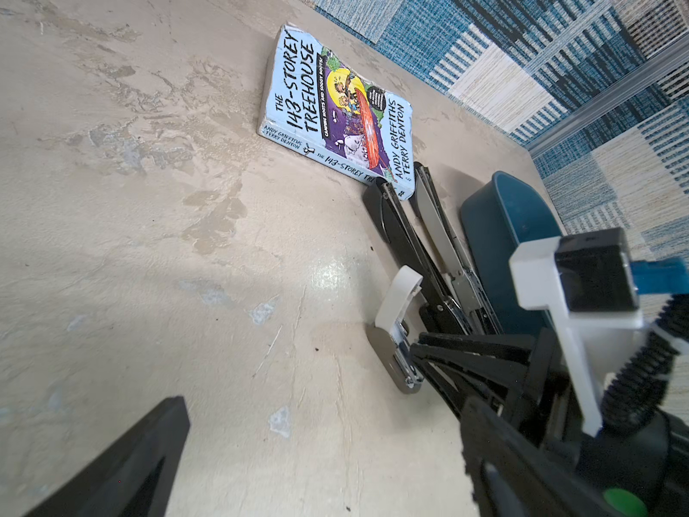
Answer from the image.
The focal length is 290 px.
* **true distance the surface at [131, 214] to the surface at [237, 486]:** 17.4 centimetres.
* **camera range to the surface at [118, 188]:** 18.6 centimetres.
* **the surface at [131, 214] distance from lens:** 18.5 centimetres.
